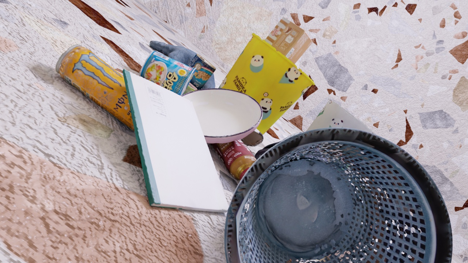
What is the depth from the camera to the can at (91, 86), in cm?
50.9
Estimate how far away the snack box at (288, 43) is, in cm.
100.7
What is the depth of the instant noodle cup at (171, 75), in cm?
81.2
